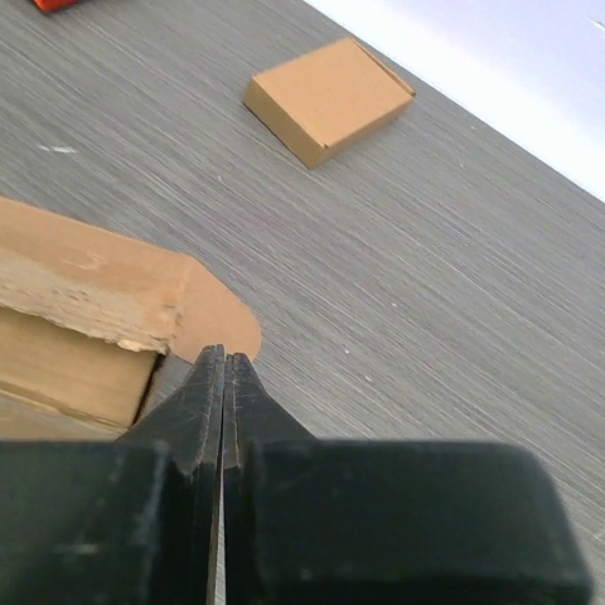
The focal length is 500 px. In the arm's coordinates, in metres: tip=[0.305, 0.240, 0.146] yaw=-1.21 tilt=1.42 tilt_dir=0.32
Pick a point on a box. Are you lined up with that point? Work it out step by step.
Box: at (322, 101)
Spot straight below the gripper: (164, 460)
Gap right in the image ≈ 0.100 m
Gap up in the image ≈ 0.276 m
Image right, in the arm's axes = (cos(yaw), sin(yaw)) = (cos(-1.21), sin(-1.21)) = (0.353, -0.936)
Image up, in the arm's axes = (-sin(yaw), cos(yaw)) = (0.936, 0.353)
Move = gap right × image right + gap up × image up = 0.100 × (0.353, -0.936) + 0.276 × (0.936, 0.353) = (0.294, 0.004) m
Target = tip + move = (0.305, 0.240) + (0.294, 0.004) = (0.599, 0.244) m
Distance to move = √(0.294² + 0.004²) = 0.294 m
Lined up (within 0.02 m)? 0.294 ≥ 0.02, so no
